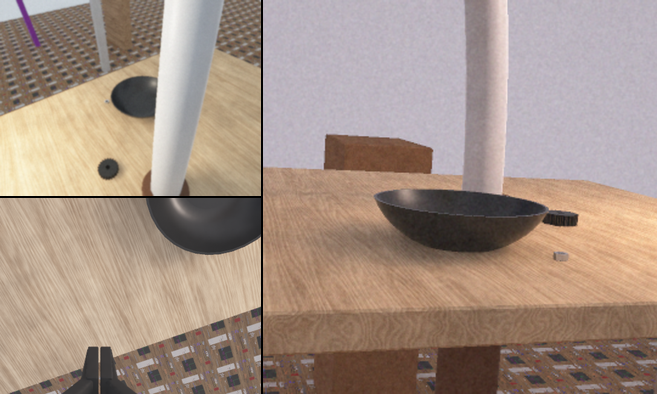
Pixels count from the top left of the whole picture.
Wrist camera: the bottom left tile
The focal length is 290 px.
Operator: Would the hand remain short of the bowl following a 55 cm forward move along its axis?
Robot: no
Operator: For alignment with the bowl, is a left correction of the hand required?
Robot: no
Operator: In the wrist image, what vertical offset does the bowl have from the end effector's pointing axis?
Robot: up: 5.6 cm
